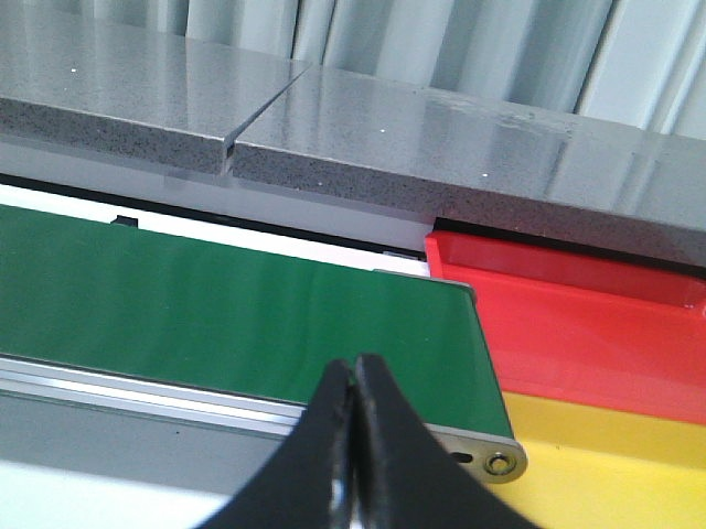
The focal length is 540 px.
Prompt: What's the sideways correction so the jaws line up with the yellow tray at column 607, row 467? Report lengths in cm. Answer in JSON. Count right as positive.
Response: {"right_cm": 16.0}

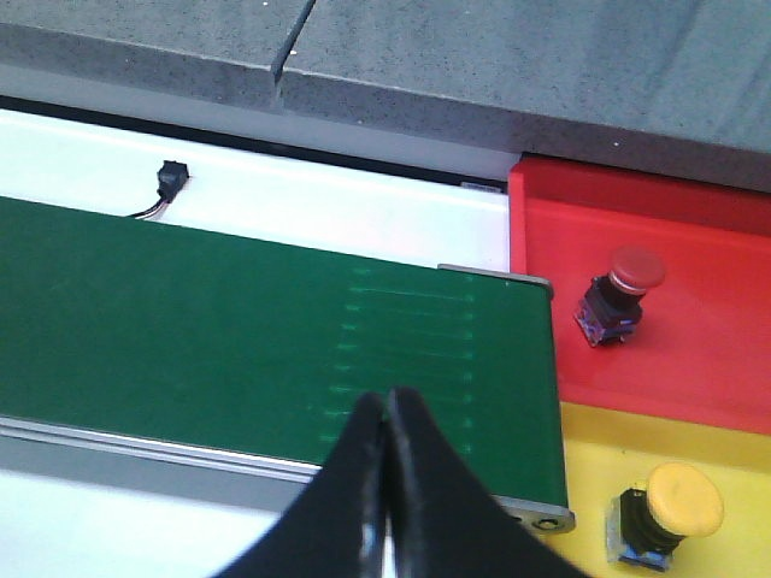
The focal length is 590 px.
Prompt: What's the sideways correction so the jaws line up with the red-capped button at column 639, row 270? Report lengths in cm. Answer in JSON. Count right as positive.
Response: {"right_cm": 16.8}

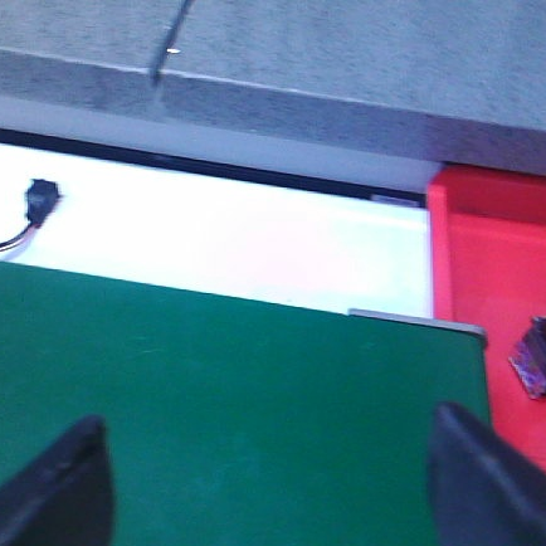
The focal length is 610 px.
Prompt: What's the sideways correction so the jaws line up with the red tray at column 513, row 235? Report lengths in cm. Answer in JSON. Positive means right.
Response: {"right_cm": 19.1}

